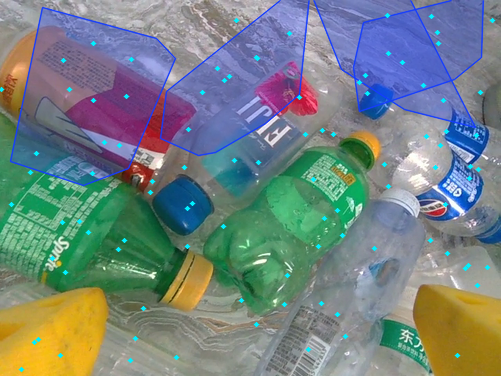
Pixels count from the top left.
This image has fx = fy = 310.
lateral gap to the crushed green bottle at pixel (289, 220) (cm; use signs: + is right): 1.8
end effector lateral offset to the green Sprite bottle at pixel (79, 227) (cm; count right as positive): -7.6
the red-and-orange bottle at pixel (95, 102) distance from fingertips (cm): 12.8
